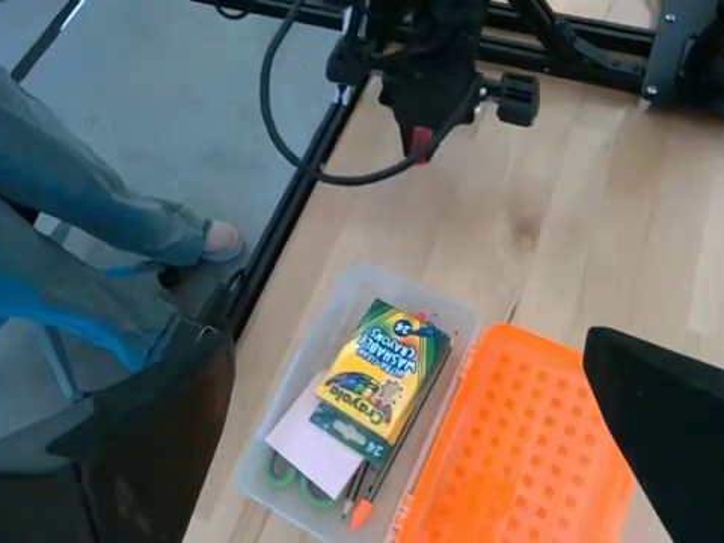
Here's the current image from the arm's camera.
Of the two, pixel column 644, row 371 and the yellow-green crayon box seen at column 383, row 370, the one nearest the camera is pixel column 644, row 371.
Of the two, the green-handled scissors seen at column 284, row 480 and pixel column 36, row 73, the one nearest the camera is the green-handled scissors seen at column 284, row 480.
Of the two, pixel column 214, row 356 and the orange perforated lid seen at column 522, row 438, the one nearest the camera is pixel column 214, row 356.
Of the two, pixel column 631, row 61 and pixel column 484, row 361, the one nearest the camera is pixel column 484, row 361.
Pixel column 266, row 309 sits 49 cm from the camera.
The depth of pixel column 374, row 306 is 43 cm.
